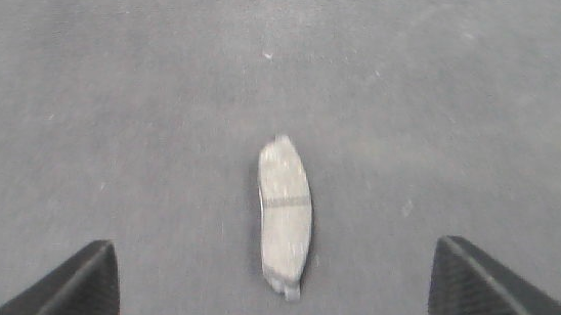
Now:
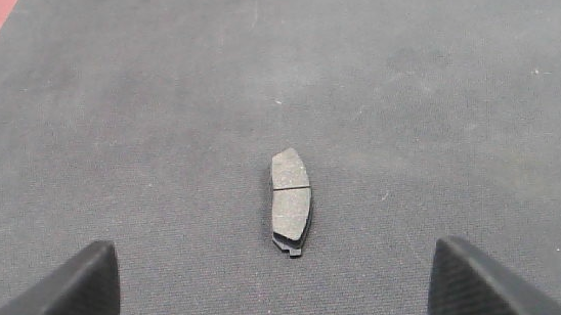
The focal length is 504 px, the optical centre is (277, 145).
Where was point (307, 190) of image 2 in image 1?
[307, 206]
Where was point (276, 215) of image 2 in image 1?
[268, 241]
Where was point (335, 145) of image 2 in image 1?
[343, 126]
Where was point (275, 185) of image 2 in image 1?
[266, 197]
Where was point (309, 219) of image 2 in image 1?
[310, 244]
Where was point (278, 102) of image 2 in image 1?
[267, 56]
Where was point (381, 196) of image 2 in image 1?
[402, 208]
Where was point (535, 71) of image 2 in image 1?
out of view
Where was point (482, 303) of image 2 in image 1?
on the gripper
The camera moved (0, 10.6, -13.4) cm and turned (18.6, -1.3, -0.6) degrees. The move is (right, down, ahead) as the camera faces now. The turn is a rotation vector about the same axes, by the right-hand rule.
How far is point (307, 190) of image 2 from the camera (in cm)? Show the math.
Match in image 1: (307, 206)
Lens distortion: small
With the camera's turn undone = (307, 206) rotated by (-18.6, 1.3, 0.6) degrees = (321, 386)
Parallax in y = 386 - 190 = 196 px
Pixels from centre = 386 - 145 = 241 px
Depth = (focal length * move down - pixels from centre * move ahead) / parallax = (504 * 10.6 - 241 * (-13.4)) / 196 = (5342.4 - (-3229.4)) / 196 = 8571.8 / 196 = 43.7 cm
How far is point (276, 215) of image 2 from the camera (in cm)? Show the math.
Match in image 1: (268, 241)
Lens distortion: small
With the camera's turn undone = (268, 241) rotated by (-18.6, 1.3, 0.6) degrees = (277, 429)
Parallax in y = 429 - 215 = 214 px
Pixels from centre = 429 - 145 = 284 px
Depth = (focal length * move down - pixels from centre * move ahead) / parallax = (504 * 10.6 - 284 * (-13.4)) / 214 = (5342.4 - (-3805.6)) / 214 = 9148 / 214 = 42.7 cm
